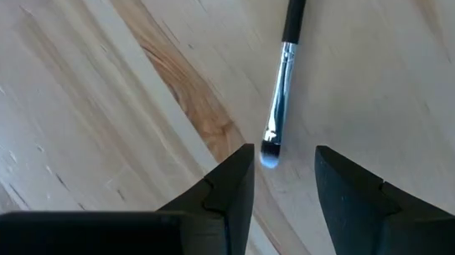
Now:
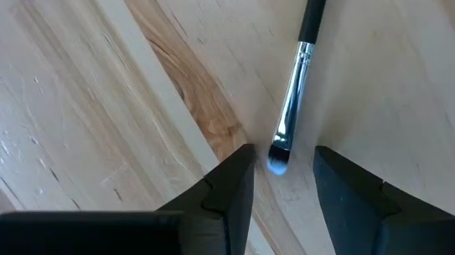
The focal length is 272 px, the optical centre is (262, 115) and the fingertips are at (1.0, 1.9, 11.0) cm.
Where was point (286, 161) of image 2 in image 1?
[277, 155]
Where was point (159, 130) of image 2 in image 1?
[158, 131]
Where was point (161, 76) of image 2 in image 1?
[157, 82]
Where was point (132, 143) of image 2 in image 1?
[133, 145]
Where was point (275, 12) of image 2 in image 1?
[259, 16]
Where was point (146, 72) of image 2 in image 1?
[142, 78]
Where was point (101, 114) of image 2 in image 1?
[103, 120]
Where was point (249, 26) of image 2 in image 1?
[235, 30]
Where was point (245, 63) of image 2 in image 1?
[235, 65]
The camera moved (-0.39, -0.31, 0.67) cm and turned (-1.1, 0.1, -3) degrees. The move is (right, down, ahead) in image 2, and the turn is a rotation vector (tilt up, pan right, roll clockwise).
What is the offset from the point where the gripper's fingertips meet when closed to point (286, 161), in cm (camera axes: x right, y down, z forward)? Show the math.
Match in image 1: (277, 155)
Lens distortion: small
Corrected for the turn = (277, 155) rotated by (1.1, -0.1, 3) degrees = (275, 150)
Disparity in x = 275 - 286 = -11 px
Pixels from centre = 275 - 262 = 13 px
Depth = (focal length * move right - pixels from centre * move ahead) / disparity = (272 * (-0.39) - 13 * 0.67) / (-11) = (-106.08 - 8.71) / (-11) = -114.79 / (-11) = 10.4 cm
Right of the camera = (x - centre x) * depth / focal length = (286 - 262) * 10.4 / 272 = 0.9 cm
Down from the camera = (y - centre y) * depth / focal length = (161 - 115) * 10.4 / 272 = 1.8 cm
From the fingertips = (right, down, depth) - fingertips = (0.9, 1.8, 10.4) - (1.0, 1.9, 11.0) = (-0.1, -0.1, -0.6) cm
If I closed now, would that point be between the fingertips? yes
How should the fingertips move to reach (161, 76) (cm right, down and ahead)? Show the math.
Match in image 1: (157, 82)
Lens distortion: small
Corrected for the turn = (157, 82) rotated by (1.1, -0.1, 3) degrees = (158, 71)
Disparity in y = 71 - 76 = -5 px, too small to triangulate
Depth by eye ~ 10.1 cm
Right of the camera = (x - centre x) * depth / focal length = (161 - 262) * 10.1 / 272 = -3.8 cm
Down from the camera = (y - centre y) * depth / focal length = (76 - 115) * 10.1 / 272 = -1.4 cm
From the fingertips = (right, down, depth) - fingertips = (-3.8, -1.4, 10.1) - (1.0, 1.9, 11.0) = (-4.8, -3.3, -0.9) cm
If I closed now, would that point be between the fingertips? no
